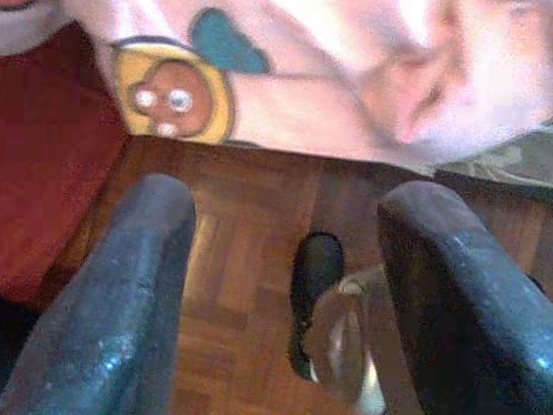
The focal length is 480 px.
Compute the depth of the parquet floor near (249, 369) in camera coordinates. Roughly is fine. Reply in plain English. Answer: It's about 69 cm away.
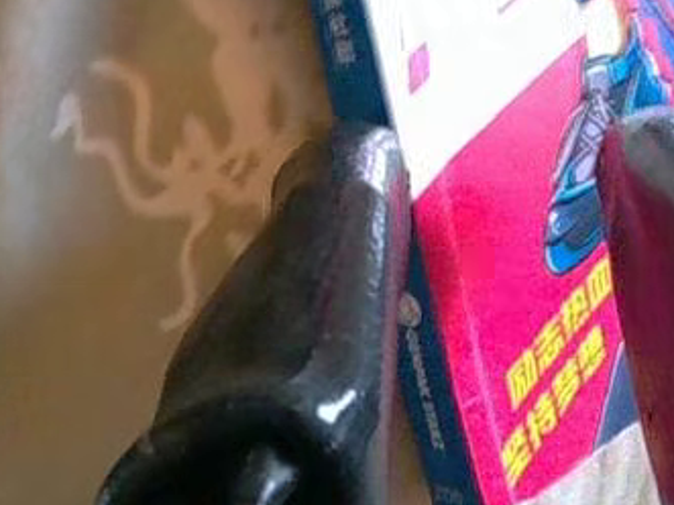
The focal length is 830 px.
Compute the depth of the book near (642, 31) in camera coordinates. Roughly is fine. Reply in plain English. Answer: It's about 13 cm away.
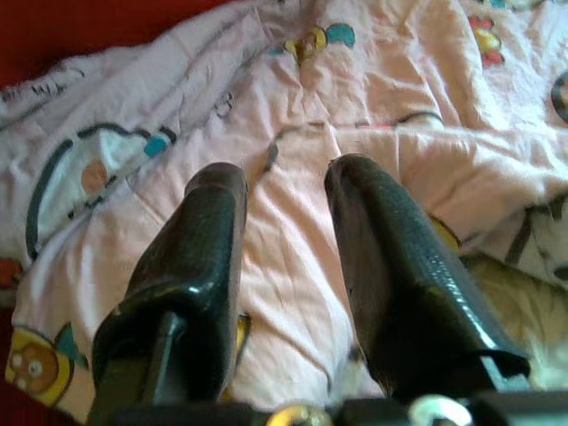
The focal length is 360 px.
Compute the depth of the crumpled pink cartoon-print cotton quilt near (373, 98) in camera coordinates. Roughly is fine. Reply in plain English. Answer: It's about 46 cm away.
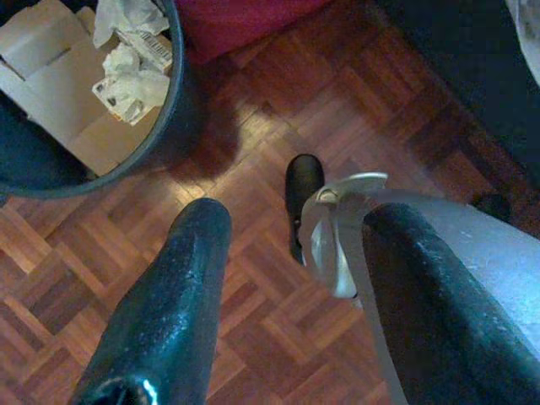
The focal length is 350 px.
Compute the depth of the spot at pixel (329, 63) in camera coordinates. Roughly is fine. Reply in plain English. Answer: It's about 60 cm away.
